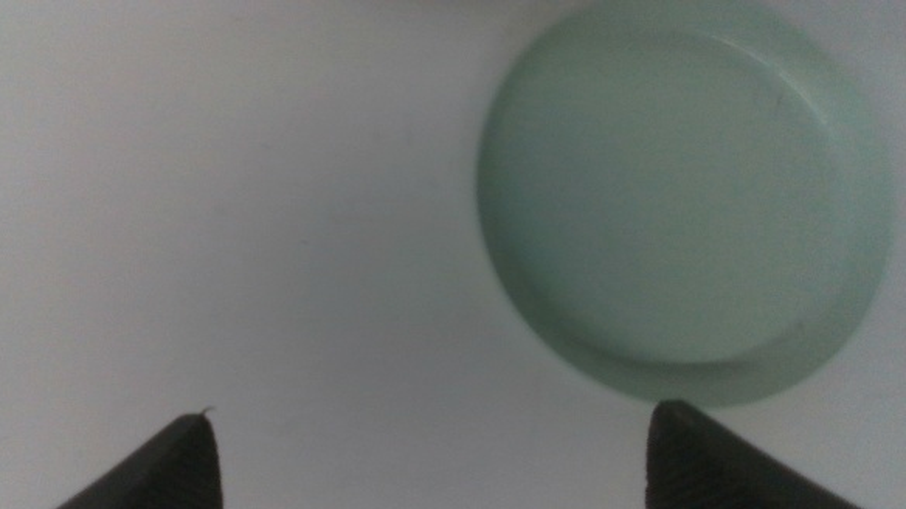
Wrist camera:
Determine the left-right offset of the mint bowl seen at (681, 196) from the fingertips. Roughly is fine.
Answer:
Right: 11 cm
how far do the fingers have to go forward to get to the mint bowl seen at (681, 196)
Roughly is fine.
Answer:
20 cm
